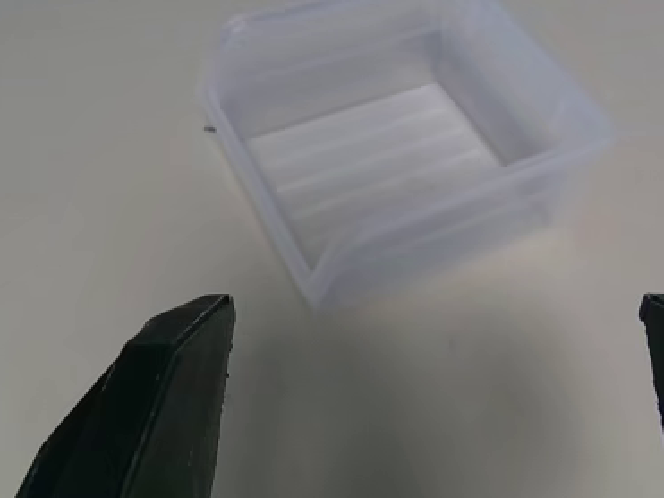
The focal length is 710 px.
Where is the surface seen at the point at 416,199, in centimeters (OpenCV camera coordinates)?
(3.0, -1.7, 25.1)

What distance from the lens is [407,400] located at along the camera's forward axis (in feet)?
0.669

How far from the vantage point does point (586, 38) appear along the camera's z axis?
0.302 metres

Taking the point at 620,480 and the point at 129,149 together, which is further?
the point at 129,149

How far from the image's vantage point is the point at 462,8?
0.274 meters

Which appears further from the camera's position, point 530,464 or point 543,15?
point 543,15

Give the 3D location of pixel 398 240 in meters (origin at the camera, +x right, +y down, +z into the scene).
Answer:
(0.020, -0.002, 0.211)

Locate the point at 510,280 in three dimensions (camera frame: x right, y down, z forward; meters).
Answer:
(0.059, 0.010, 0.230)

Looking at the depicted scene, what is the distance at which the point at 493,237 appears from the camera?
234 millimetres

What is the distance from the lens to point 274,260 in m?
0.234

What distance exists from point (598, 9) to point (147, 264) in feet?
0.747

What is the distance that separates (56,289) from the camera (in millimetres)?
227

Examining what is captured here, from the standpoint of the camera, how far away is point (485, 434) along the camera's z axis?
196 mm

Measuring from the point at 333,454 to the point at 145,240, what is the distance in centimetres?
9.6

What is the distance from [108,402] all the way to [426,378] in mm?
131

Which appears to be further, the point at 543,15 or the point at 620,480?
the point at 543,15

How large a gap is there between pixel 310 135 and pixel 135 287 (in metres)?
0.088

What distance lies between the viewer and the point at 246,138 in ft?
0.879

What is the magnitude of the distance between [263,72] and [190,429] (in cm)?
18.2

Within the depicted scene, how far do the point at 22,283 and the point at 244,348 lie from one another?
0.245 ft

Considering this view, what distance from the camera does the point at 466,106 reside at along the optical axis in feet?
0.909
